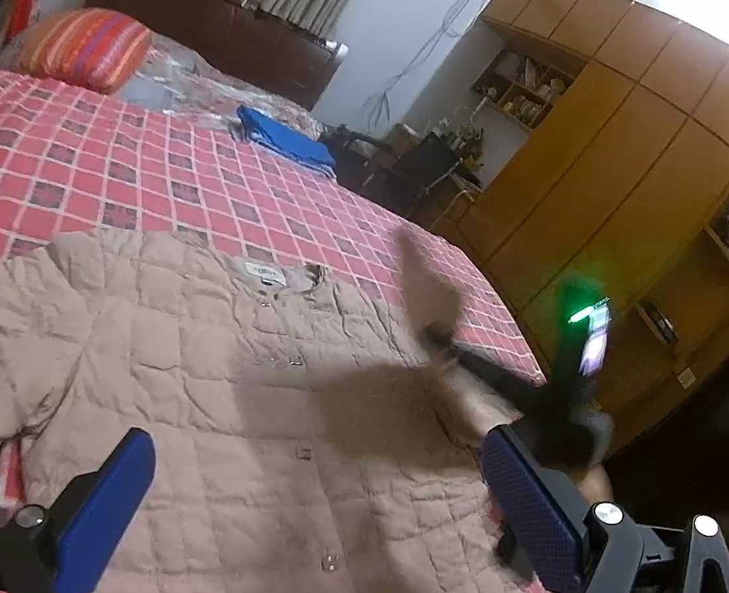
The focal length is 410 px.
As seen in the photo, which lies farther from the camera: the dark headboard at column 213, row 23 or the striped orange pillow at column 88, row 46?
The dark headboard.
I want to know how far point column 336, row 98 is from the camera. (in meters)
2.83 meters.
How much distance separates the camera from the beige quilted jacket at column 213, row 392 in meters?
0.31 meters.
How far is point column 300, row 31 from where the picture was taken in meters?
2.33 meters.
